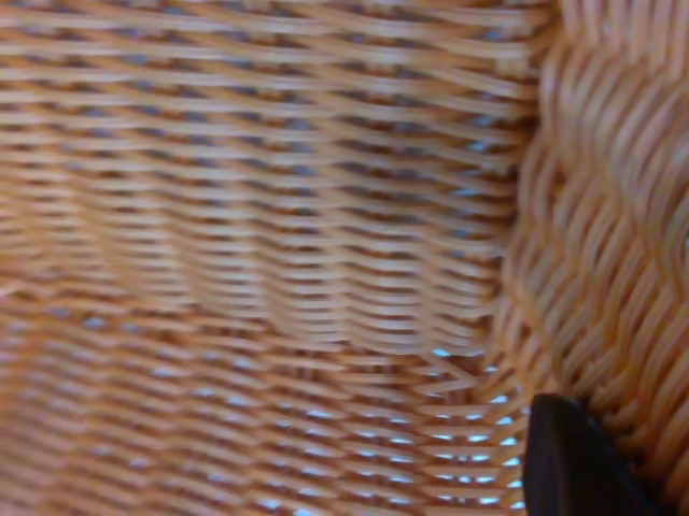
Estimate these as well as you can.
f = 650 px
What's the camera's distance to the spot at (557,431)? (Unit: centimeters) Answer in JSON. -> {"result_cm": 10.7}
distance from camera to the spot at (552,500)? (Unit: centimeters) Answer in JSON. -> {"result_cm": 9.0}
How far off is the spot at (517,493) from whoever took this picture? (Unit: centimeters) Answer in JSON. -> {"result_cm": 18.6}
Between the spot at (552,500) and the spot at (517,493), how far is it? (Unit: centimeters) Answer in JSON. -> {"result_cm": 10.3}
